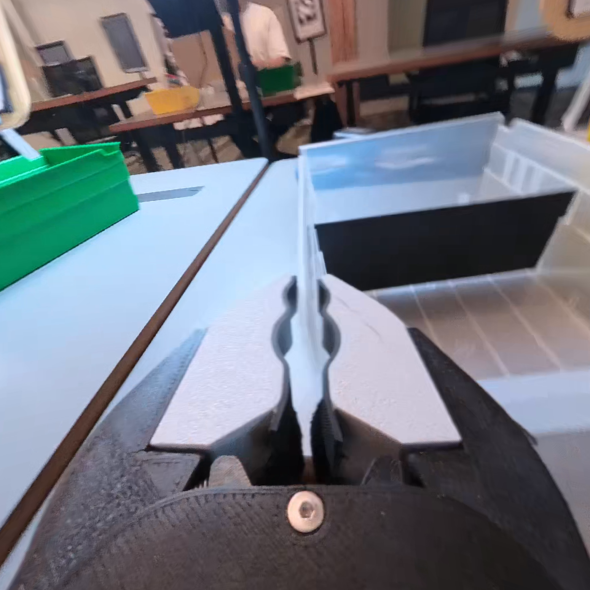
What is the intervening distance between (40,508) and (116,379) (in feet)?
0.295

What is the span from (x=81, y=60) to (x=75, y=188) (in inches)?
121.15

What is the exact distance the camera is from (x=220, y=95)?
5.598 feet

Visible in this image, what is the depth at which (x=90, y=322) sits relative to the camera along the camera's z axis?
0.313 m

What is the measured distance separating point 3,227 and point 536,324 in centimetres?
56.3

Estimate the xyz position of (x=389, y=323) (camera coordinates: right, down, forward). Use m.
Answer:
(0.030, 0.009, 0.095)

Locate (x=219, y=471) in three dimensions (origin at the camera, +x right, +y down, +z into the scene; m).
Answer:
(-0.014, 0.033, 0.058)

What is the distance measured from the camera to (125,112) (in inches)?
80.57

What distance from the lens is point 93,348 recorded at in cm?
28.1

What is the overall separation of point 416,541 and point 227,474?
3.4 cm

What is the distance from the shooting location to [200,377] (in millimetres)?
79

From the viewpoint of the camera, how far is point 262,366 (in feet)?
0.268

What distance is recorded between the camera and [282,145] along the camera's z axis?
11.028 ft

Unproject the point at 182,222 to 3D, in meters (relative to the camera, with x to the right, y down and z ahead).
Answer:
(-0.165, -0.106, 0.467)

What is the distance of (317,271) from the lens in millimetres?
194

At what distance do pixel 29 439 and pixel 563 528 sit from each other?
11.42 inches

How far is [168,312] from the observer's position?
1.049ft

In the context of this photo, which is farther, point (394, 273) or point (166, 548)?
point (394, 273)

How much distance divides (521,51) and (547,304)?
67.44 inches
